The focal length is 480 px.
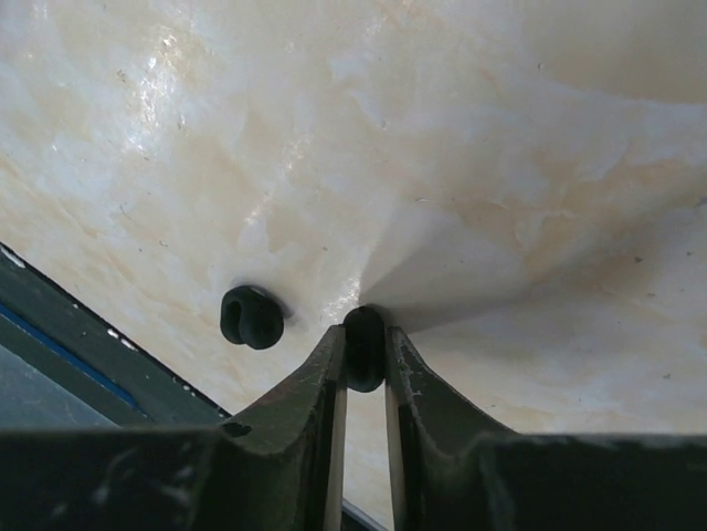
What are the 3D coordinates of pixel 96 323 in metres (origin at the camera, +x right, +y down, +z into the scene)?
(-0.131, 0.030, 0.250)

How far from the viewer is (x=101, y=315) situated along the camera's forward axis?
0.242 meters

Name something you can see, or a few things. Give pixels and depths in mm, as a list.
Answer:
- glossy black earbud (363, 337): 146 mm

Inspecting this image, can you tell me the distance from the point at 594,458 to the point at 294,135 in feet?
0.344

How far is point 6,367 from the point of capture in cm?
35.3

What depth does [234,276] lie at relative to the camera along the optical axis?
6.75 inches

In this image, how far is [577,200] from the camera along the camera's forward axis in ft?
0.326

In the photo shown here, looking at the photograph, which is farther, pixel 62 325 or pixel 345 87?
pixel 62 325

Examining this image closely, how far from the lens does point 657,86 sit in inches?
3.14

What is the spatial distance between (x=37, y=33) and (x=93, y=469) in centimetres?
14.7

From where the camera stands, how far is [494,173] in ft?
0.340

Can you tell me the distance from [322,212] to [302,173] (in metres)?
0.013

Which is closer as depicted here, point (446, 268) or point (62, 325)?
point (446, 268)

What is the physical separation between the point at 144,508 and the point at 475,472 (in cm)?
2.4

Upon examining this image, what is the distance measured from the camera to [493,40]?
8.7 cm

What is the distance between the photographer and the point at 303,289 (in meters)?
0.160

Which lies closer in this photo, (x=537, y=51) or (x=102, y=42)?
(x=537, y=51)

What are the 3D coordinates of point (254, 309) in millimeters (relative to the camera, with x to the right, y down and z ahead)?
(-34, 15, 166)
